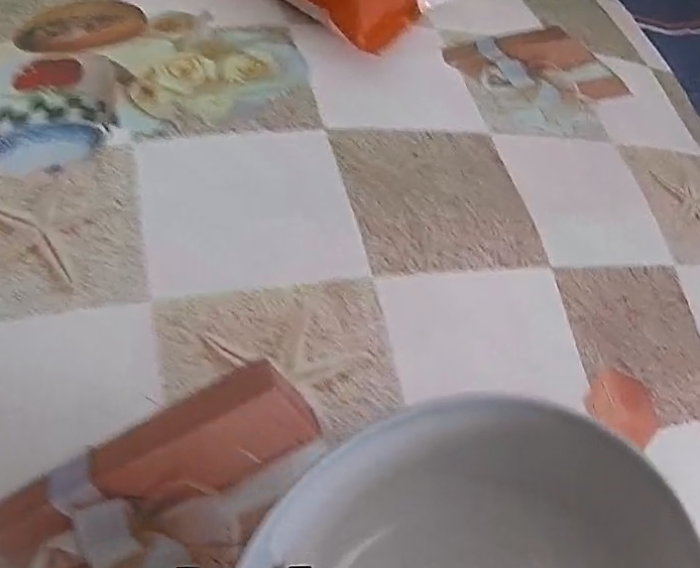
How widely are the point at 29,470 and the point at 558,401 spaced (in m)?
0.158

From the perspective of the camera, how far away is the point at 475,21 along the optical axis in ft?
0.910

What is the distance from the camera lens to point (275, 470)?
0.513 ft

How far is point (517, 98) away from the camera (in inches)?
10.03

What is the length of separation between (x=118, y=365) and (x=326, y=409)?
59 mm

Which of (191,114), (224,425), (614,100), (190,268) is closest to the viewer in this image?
(224,425)

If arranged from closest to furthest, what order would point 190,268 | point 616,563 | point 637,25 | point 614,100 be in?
point 616,563, point 190,268, point 614,100, point 637,25

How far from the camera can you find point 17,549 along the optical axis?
0.129 m

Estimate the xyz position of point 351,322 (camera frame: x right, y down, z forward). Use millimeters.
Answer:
(0, 11, 183)

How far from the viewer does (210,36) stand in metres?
0.232

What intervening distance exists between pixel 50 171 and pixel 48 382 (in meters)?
0.075

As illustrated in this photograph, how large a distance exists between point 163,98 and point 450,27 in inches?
5.39

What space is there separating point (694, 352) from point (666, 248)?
0.149ft

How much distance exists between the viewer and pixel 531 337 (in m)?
0.196

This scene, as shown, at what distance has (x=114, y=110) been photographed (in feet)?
0.668

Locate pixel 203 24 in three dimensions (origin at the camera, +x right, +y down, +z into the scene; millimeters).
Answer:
(-54, -110, 235)

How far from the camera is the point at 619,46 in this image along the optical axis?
1.008 feet

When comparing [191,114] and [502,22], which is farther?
[502,22]

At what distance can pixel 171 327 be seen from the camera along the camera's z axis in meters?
0.169

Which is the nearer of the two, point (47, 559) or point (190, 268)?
point (47, 559)

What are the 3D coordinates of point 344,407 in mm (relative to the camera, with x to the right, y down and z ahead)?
(-1, 34, 169)

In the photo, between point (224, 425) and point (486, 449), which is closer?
point (486, 449)

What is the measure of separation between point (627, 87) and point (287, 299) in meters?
0.224
